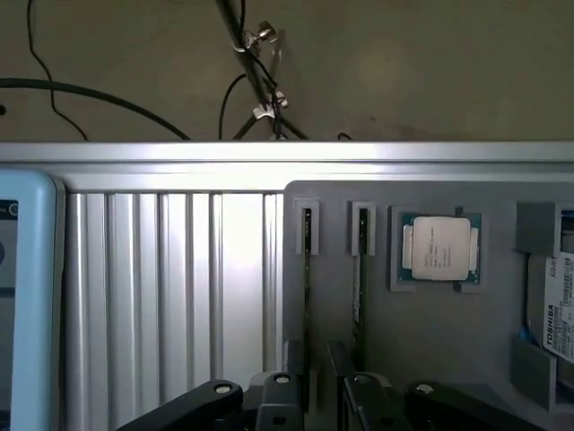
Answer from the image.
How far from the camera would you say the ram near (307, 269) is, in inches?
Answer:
9.6 inches
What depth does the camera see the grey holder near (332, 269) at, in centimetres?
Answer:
24.8 centimetres
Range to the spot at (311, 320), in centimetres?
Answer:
24.9 centimetres
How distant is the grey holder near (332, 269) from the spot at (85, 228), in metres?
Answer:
0.185 metres
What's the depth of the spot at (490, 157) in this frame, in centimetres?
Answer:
25.1 centimetres
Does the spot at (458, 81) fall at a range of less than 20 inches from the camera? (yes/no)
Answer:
no
